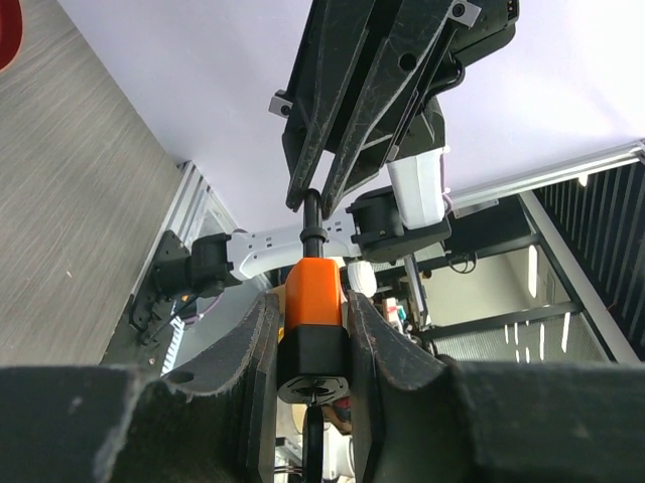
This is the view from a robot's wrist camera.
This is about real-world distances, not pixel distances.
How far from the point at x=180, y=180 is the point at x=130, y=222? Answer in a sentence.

A string stretched from the point at x=130, y=222 to the point at x=180, y=180 would measure 20.3cm.

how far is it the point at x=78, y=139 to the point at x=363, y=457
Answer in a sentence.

In the real scene, the point at x=78, y=139 and the point at x=363, y=457 are separated by 63.4cm, point to point.

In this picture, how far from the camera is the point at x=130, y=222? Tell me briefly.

From the lens, the point at x=130, y=222 is about 62.6cm away.

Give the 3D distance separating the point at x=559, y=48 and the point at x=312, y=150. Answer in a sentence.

As the crow flies, the point at x=559, y=48 to the point at x=312, y=150 is 74.0cm.

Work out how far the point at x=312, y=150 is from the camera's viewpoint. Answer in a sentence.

The photo places the point at x=312, y=150 at a depth of 16.4cm.

